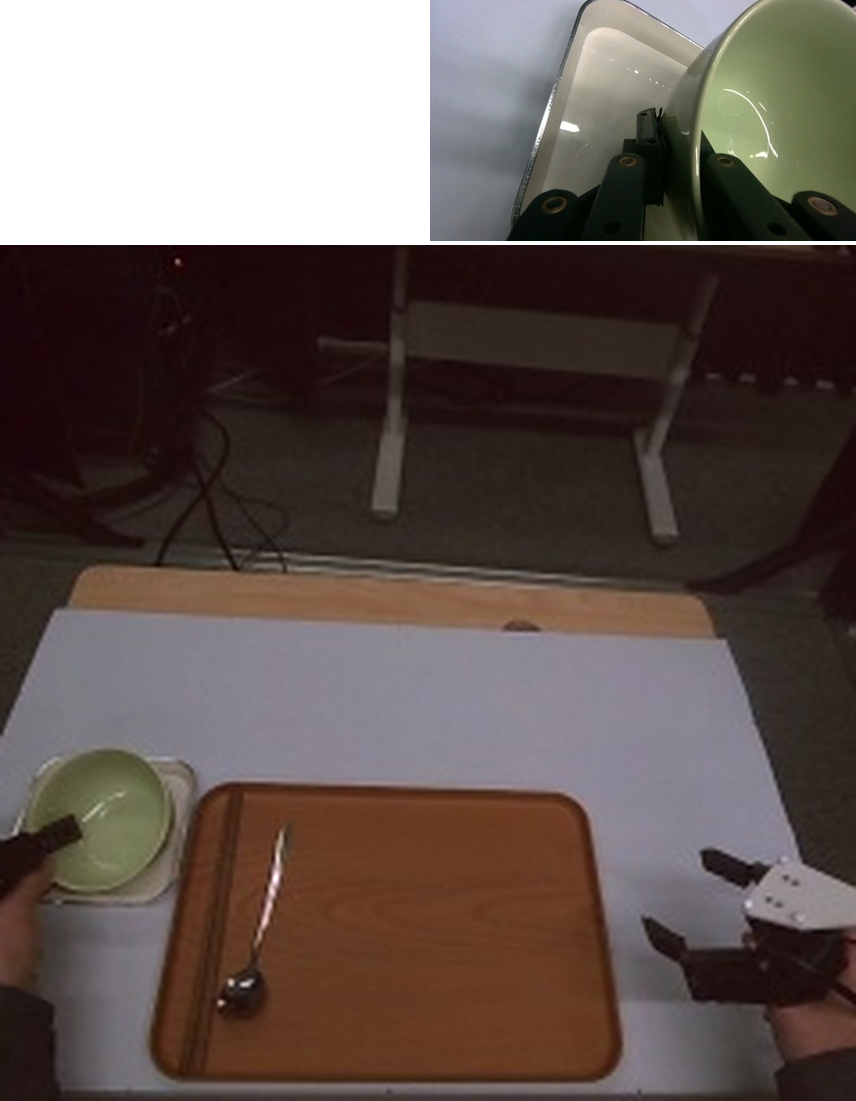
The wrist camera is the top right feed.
The camera sees point 512,91 at a depth of 3.9 inches.
The bowl near 782,101 appears at a camera distance of 6.1 inches.
From the viewpoint of this photo, point 571,89 is 4.4 inches away.
The depth of point 800,58 is 5.0 inches.
